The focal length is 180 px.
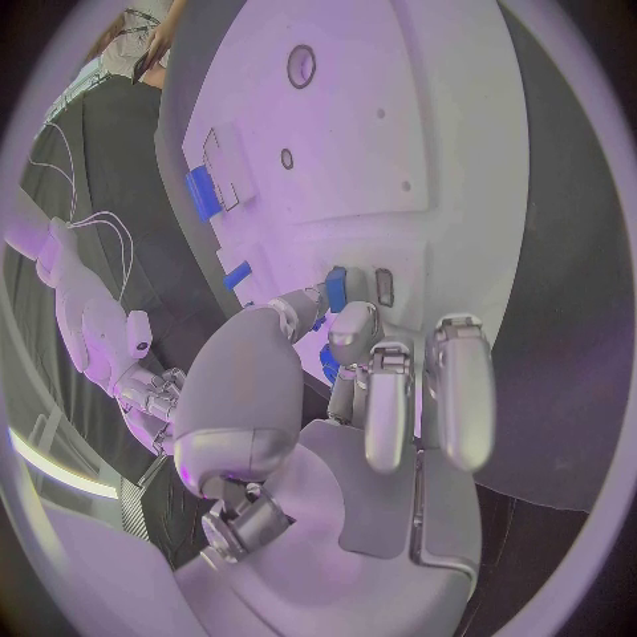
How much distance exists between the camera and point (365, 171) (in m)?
0.083

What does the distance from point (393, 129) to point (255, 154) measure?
0.406ft

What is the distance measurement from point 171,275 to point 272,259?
94.1 cm

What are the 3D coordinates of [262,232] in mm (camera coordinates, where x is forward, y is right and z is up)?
(185, -66, 78)

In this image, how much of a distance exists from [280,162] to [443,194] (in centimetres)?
11.1

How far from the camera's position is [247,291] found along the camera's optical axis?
0.277m

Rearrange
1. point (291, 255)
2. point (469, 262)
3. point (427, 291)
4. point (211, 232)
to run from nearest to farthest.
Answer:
point (469, 262) → point (427, 291) → point (291, 255) → point (211, 232)

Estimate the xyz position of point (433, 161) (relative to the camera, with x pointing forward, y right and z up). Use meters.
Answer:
(0.064, 0.054, 0.061)

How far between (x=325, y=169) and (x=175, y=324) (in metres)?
1.133

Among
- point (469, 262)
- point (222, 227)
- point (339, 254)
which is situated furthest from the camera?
point (222, 227)

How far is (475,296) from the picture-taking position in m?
0.082

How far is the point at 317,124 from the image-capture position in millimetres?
81

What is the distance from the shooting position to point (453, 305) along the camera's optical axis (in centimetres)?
9.4

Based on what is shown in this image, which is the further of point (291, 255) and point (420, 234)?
point (291, 255)

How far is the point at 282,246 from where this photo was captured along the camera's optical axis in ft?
0.570

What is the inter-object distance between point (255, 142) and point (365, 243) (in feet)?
0.399

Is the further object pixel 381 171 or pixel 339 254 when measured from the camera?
pixel 339 254

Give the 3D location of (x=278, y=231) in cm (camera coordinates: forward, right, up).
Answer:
(16.6, -4.2, 7.0)

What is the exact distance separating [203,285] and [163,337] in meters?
0.345

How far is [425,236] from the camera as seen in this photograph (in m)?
0.087

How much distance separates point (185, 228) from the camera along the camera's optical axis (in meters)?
0.441

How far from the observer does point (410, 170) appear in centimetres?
6.9

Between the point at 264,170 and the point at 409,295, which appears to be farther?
the point at 264,170
